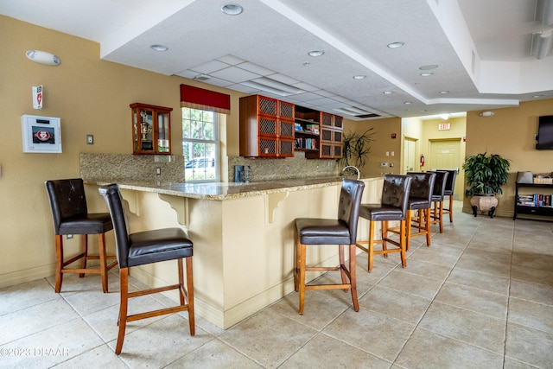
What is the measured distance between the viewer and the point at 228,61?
3629 mm

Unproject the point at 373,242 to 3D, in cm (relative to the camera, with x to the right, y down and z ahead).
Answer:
(107, 64, 323)

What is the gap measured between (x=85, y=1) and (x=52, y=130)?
1308 mm

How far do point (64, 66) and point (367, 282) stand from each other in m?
3.88

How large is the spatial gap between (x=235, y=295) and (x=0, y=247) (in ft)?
8.12

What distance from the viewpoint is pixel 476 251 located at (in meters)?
3.88

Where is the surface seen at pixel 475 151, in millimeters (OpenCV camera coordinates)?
(4581, -755, 6766)

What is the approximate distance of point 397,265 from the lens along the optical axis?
3.35 meters

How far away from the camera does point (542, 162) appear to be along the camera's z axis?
19.7 feet

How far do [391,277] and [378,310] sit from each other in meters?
0.76

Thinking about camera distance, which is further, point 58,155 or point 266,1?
point 58,155

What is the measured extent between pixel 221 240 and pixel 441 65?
3.66 metres

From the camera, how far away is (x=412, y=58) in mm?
3646

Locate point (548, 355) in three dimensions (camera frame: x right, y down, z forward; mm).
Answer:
(1644, 1035, 1779)

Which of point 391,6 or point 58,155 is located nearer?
point 391,6

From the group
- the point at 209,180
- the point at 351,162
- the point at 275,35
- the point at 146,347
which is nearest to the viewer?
the point at 146,347

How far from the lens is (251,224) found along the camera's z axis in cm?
226

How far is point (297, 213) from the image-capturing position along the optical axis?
108 inches

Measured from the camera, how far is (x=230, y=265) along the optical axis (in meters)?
2.12

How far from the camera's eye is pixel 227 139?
493cm

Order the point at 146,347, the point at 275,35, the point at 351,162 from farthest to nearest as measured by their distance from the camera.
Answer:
the point at 351,162, the point at 275,35, the point at 146,347

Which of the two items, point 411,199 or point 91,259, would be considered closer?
point 91,259

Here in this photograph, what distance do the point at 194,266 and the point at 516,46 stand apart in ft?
18.3
